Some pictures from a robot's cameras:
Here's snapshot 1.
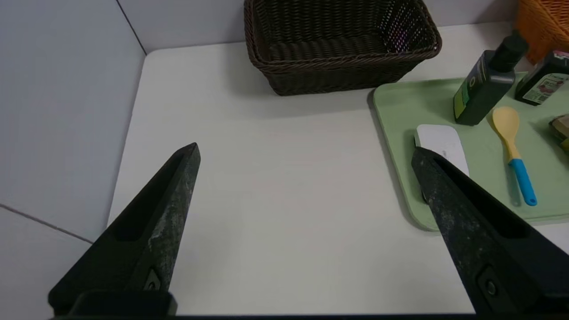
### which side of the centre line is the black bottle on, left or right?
right

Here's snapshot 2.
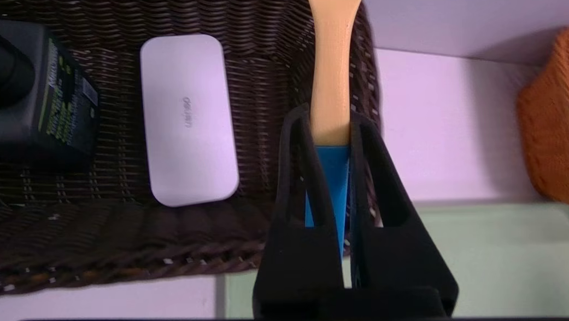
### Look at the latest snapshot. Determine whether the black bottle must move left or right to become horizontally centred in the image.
right

